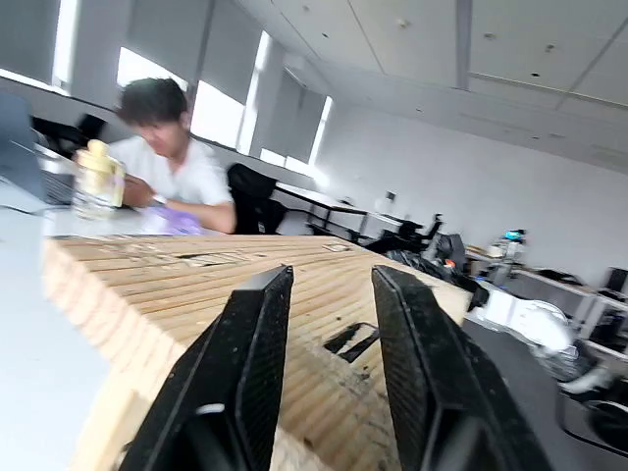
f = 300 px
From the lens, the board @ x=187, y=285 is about 13.1 cm away.
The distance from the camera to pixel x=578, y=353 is 38.9 cm.
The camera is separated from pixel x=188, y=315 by 11.3 cm.
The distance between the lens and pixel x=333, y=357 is 12.5 cm.
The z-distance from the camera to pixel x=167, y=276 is 13.2 cm.
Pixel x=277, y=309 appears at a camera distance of 7.9 cm.
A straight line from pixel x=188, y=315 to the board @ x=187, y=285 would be 2.2 cm long.
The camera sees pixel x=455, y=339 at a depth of 6.2 cm.
